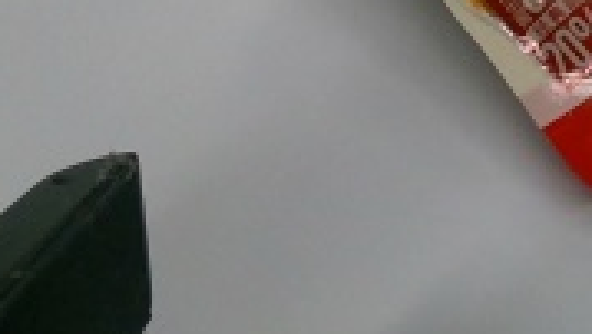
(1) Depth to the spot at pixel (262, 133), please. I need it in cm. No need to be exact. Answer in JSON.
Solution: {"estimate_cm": 18}
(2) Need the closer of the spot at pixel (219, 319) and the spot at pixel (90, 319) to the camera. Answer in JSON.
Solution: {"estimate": "spot at pixel (90, 319)"}
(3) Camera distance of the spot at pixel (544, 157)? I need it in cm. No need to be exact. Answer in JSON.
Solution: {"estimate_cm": 16}
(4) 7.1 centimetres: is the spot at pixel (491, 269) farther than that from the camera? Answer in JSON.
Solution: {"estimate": true}
